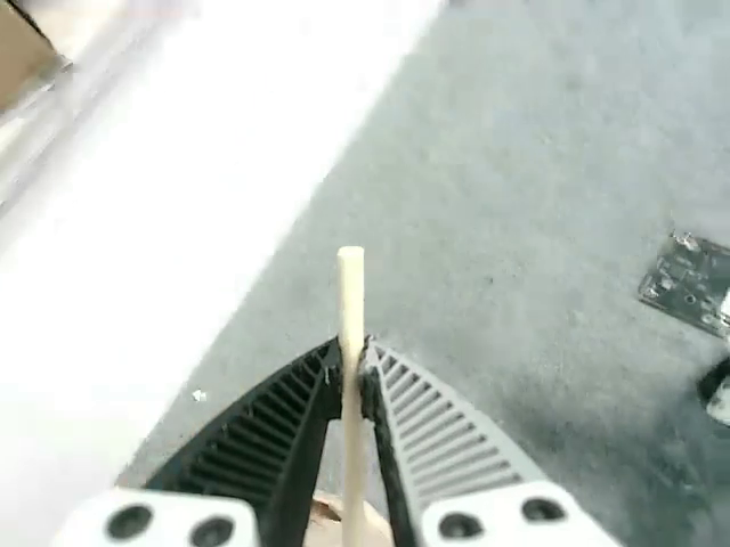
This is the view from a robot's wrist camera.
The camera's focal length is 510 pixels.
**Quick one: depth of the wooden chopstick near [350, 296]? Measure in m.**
0.129 meters.

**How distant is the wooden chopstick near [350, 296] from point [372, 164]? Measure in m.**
0.432 meters.

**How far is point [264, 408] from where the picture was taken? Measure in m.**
0.104 meters.

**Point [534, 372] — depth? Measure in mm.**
368 millimeters.

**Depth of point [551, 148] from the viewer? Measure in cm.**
44.4 centimeters.

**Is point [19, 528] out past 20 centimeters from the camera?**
Yes.

